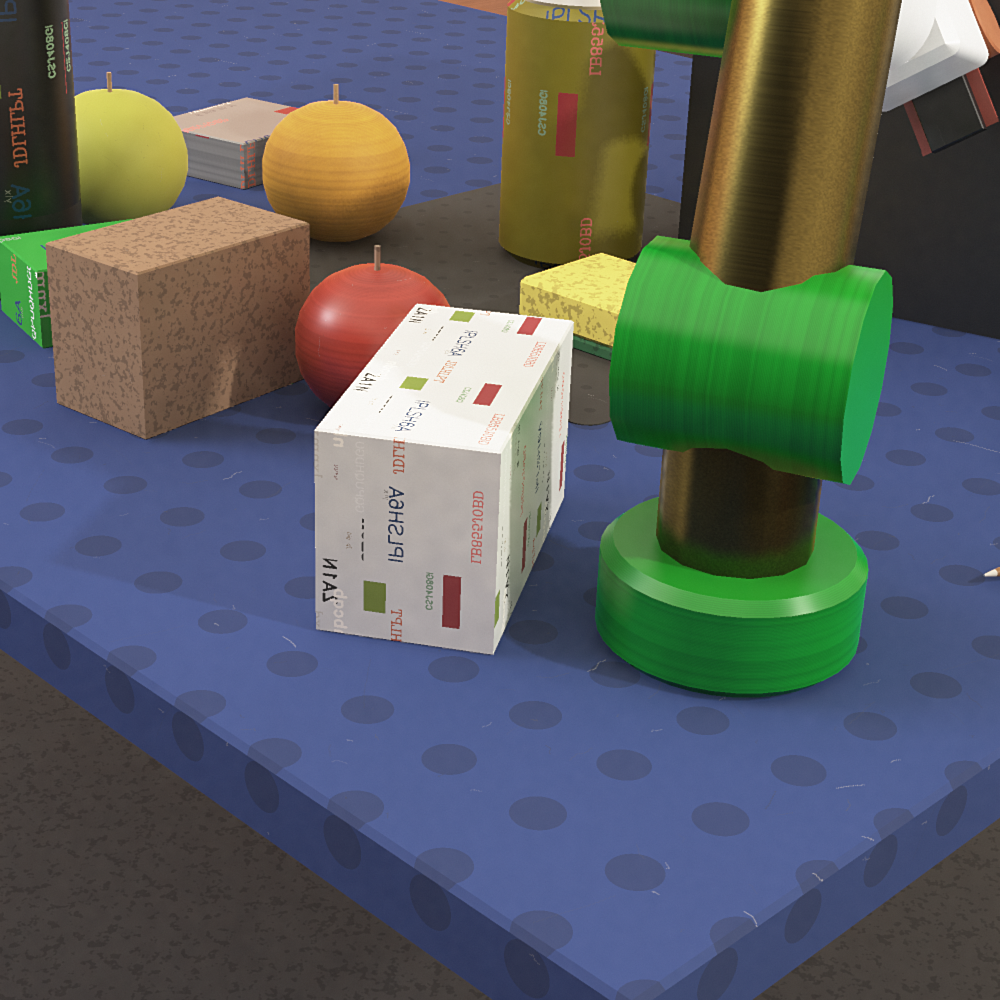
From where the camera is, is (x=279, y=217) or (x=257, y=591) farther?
(x=279, y=217)

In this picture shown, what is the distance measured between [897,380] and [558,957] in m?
0.44

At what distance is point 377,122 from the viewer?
95.8cm

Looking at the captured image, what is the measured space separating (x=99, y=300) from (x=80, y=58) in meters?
0.70

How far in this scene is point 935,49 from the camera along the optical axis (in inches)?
28.59

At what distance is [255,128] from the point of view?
1092 millimetres

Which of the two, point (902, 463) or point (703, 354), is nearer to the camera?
point (703, 354)

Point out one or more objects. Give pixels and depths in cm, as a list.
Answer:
- box (177, 313): 73.5 cm

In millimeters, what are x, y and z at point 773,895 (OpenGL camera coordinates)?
(73, -106, -490)

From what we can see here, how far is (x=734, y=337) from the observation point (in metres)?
0.54

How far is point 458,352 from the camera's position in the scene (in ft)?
2.10

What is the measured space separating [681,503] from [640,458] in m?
0.17

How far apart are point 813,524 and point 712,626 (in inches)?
2.01

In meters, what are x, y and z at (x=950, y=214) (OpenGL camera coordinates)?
(0.215, 0.136, -0.877)

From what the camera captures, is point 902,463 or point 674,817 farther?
point 902,463

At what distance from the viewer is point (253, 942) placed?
4.994 ft

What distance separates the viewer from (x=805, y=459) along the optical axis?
55.0cm

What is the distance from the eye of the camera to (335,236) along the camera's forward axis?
96.7 centimetres
